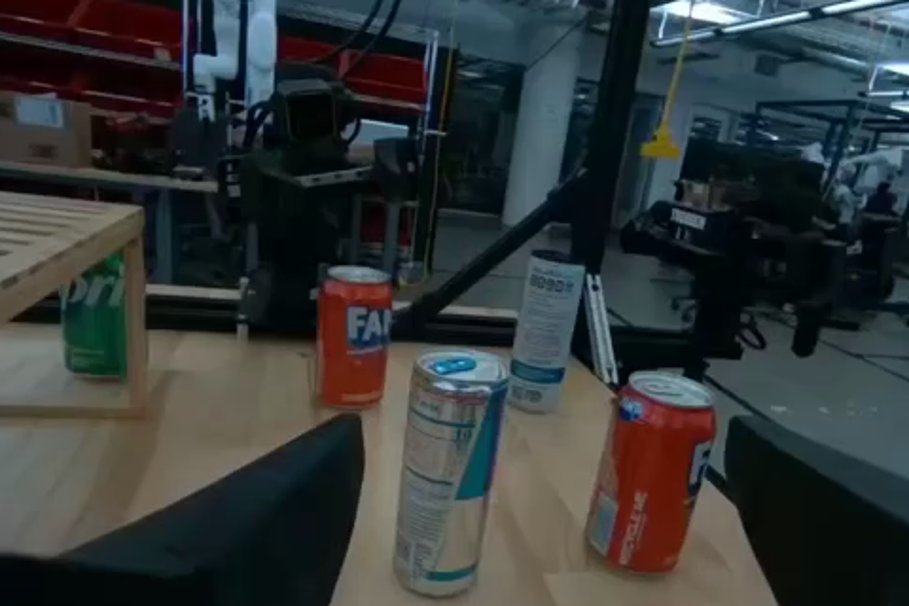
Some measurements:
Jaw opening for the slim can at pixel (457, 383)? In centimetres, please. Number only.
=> 4.8
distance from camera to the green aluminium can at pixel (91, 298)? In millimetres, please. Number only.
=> 518
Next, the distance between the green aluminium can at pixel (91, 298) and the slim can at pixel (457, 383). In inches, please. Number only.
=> 15.3
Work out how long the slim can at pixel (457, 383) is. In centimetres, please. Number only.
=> 14.3
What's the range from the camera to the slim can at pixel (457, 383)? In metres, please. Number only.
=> 0.317
